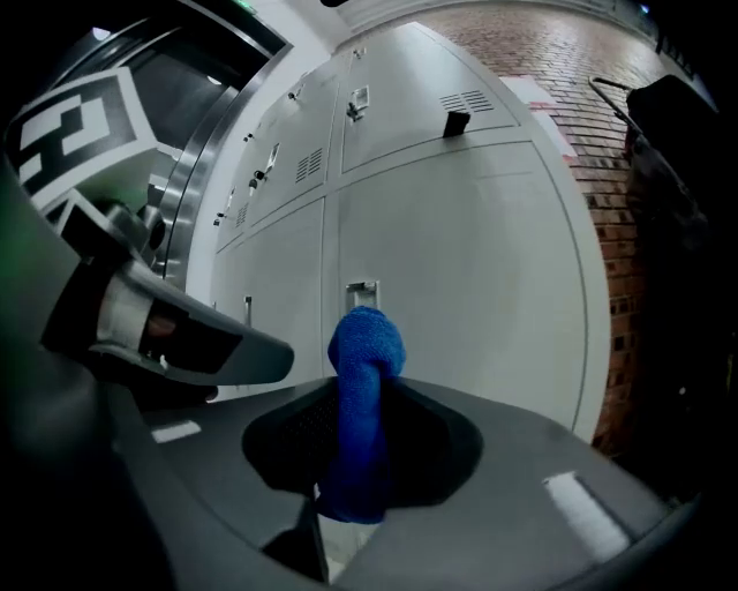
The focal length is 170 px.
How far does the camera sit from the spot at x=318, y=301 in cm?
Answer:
23
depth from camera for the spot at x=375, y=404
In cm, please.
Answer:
8
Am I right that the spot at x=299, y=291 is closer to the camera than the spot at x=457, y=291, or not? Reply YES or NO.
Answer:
NO
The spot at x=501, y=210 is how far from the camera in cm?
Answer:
14
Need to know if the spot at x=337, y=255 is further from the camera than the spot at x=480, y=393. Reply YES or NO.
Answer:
YES
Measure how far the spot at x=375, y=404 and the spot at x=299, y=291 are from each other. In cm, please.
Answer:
22
